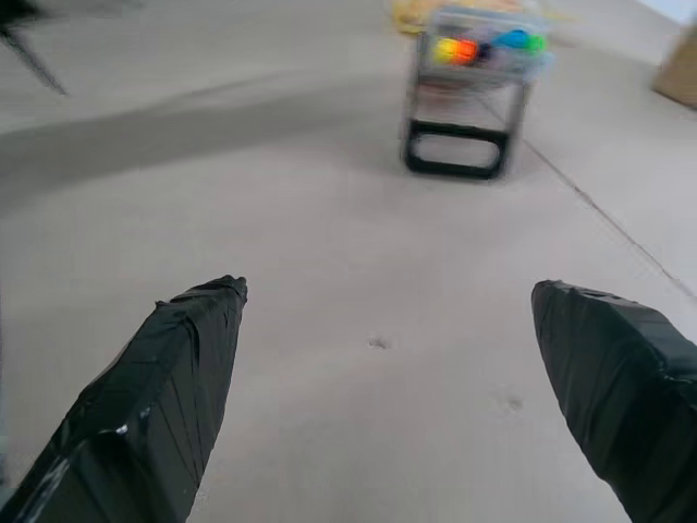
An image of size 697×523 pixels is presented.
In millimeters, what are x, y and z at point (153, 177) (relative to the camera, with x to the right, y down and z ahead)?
(-131, -58, 292)

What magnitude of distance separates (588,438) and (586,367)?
0.041 ft

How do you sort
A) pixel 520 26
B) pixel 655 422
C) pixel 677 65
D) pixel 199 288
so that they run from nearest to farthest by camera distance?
pixel 655 422, pixel 199 288, pixel 520 26, pixel 677 65

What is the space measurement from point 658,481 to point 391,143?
303 millimetres

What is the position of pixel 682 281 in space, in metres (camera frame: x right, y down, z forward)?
(0.221, 0.013, 0.275)

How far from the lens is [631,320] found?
71mm

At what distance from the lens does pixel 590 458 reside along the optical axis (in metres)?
0.076

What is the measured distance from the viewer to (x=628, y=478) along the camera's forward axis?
0.067 meters

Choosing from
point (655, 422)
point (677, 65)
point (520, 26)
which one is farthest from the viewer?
point (677, 65)

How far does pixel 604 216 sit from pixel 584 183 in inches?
1.27

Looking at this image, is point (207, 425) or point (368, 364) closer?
point (207, 425)

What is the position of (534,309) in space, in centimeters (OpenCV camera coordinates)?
(4.7, 1.2, 10.4)

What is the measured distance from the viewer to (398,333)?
231mm

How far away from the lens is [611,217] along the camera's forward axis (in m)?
0.310

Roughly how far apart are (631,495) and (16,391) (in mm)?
241

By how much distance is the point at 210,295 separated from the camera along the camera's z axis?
0.086 meters

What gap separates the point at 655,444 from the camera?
61 millimetres

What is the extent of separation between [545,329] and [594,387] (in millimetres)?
23

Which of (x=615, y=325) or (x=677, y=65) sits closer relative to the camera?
(x=615, y=325)

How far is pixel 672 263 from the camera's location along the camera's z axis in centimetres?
28.5

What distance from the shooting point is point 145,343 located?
0.066 meters

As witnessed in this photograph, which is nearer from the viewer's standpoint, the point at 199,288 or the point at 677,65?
the point at 199,288
